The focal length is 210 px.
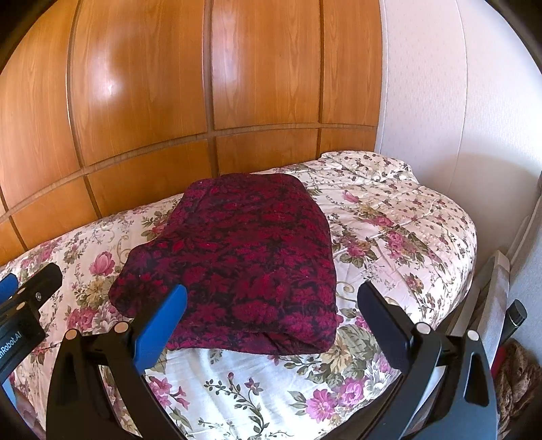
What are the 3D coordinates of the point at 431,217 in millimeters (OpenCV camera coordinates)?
(418, -24, 425)

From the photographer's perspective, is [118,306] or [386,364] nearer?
[118,306]

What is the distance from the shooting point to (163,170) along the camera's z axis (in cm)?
50.5

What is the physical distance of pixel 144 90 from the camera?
0.364 meters

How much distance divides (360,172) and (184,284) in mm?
621

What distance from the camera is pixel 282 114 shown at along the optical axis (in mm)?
586

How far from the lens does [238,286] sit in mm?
134

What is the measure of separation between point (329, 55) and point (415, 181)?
0.552m

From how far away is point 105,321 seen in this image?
0.645ft

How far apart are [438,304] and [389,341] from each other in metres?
0.276

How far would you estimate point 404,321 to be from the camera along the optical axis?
0.068 m

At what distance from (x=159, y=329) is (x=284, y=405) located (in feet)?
0.509

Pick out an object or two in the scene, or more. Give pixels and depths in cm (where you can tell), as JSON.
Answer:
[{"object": "white wall", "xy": [457, 101]}, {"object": "floral bedspread", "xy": [390, 237], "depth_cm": 35.6}]

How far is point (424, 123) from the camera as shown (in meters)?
0.626

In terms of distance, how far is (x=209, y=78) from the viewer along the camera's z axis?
42.7 cm

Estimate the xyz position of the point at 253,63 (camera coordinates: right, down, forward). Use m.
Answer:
(-0.045, -0.456, 0.452)

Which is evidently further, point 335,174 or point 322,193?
point 335,174

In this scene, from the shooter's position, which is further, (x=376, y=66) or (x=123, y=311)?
(x=376, y=66)
